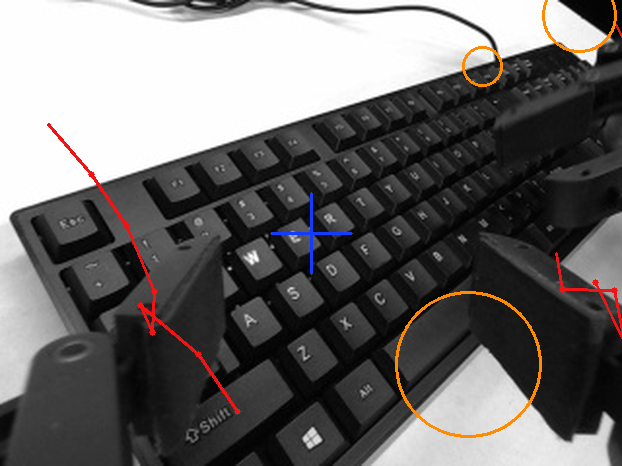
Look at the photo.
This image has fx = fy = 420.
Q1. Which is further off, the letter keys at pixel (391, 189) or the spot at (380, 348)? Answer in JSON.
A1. {"result": "letter keys at pixel (391, 189)"}

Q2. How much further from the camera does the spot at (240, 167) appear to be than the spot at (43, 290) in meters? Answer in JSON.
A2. {"result_m": 0.037}

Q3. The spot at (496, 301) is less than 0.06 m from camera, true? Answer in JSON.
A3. {"result": false}

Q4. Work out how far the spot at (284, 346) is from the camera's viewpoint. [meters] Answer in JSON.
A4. {"result_m": 0.136}

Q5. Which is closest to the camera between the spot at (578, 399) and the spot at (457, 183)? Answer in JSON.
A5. {"result": "spot at (578, 399)"}

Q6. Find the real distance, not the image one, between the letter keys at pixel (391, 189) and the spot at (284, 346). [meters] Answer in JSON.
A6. {"result_m": 0.091}

